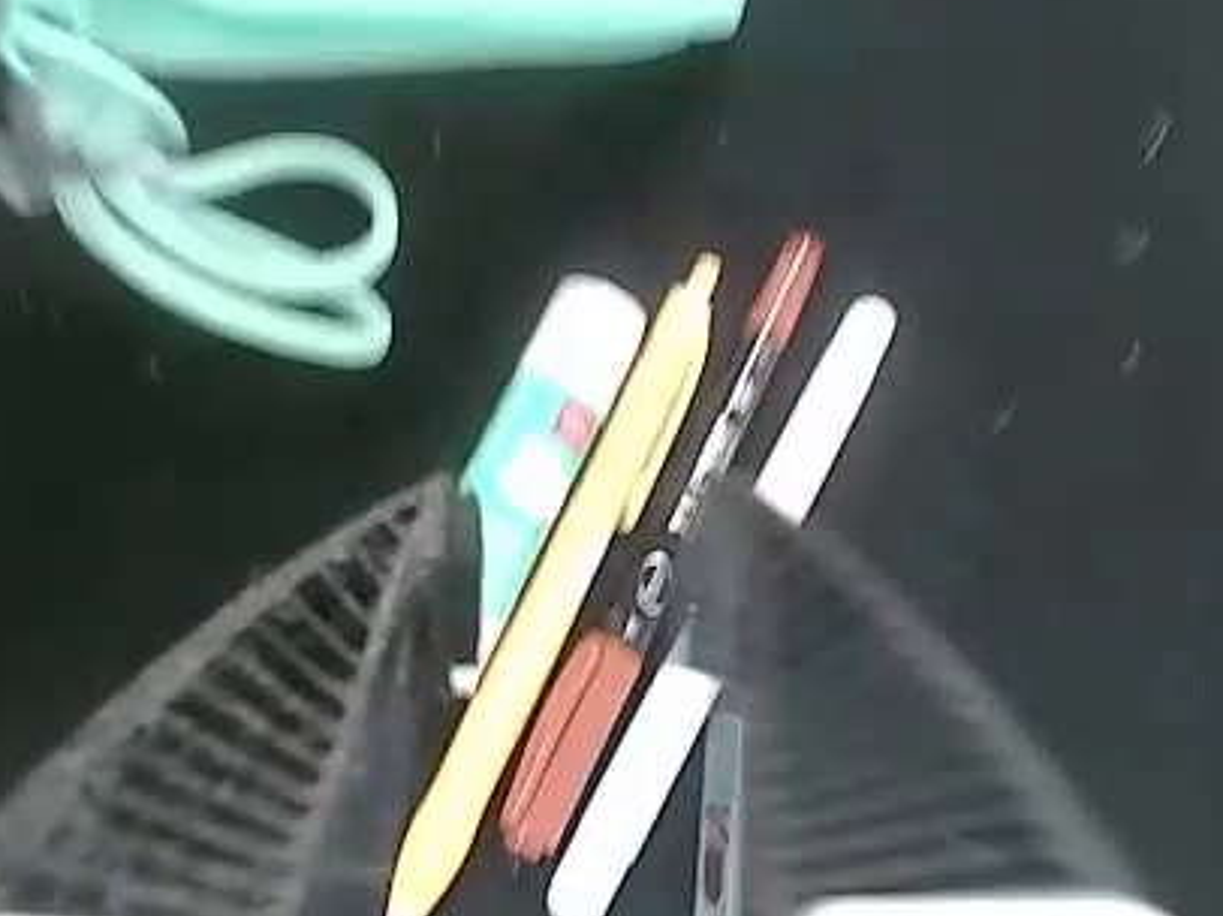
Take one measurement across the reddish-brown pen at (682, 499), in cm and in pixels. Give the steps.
Physical span ≈ 13.9 cm
Endpoints: (512, 855), (809, 235)
Span in the image = √((809 - 512)² + (855 - 235)²) = 687 px
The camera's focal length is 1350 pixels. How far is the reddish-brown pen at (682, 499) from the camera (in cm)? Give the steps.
Depth = focal length · physical span / span in the image = 1350 · 13.9 / 687 = 27.3 cm
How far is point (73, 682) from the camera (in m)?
0.232
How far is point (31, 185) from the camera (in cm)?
24.9
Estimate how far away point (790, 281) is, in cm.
29.2
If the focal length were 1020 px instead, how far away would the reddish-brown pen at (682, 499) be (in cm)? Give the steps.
Depth = focal length · physical span / span in the image = 1020 · 13.9 / 687 = 20.6 cm
